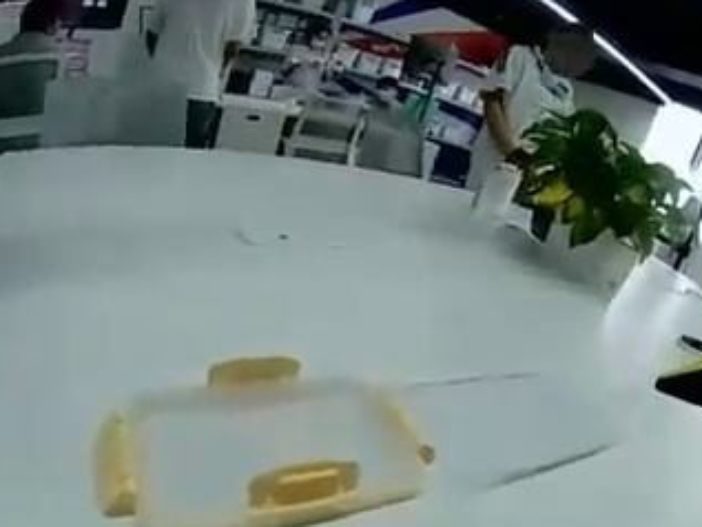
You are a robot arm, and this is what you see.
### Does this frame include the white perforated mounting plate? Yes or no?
no

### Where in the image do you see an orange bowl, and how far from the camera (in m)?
There isn't an orange bowl in this view.

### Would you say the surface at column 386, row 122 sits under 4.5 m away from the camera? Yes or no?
yes

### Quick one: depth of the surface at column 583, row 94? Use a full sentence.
The z-distance from the camera to the surface at column 583, row 94 is 6.27 m.

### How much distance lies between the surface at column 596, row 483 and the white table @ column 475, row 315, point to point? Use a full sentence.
The real-world distance between the surface at column 596, row 483 and the white table @ column 475, row 315 is approximately 0.26 m.

